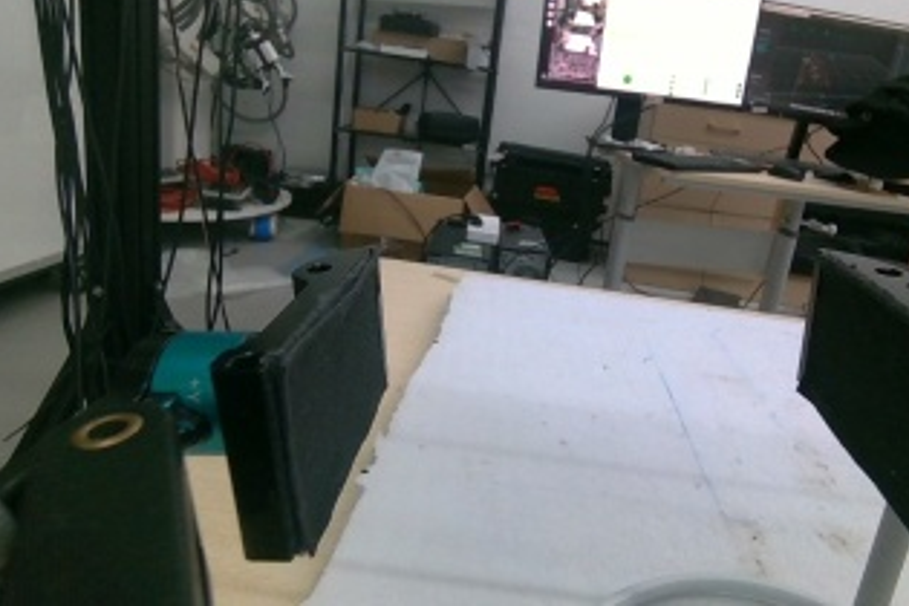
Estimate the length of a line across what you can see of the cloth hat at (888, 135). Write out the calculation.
Actual size ~ 26.0 cm
Edges: (888, 82), (888, 177)
Apparent size = 177 - 82 = 95 px
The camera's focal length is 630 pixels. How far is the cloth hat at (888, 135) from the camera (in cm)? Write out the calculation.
Distance = focal length * actual size / apparent size = 630 * 26.0 / 95 = 172.4 cm
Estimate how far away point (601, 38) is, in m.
1.777
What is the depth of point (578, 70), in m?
1.792
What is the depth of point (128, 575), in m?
0.044
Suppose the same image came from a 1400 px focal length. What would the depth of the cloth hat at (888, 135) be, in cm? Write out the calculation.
Distance = focal length * actual size / apparent size = 1400 * 26.0 / 95 = 383.2 cm
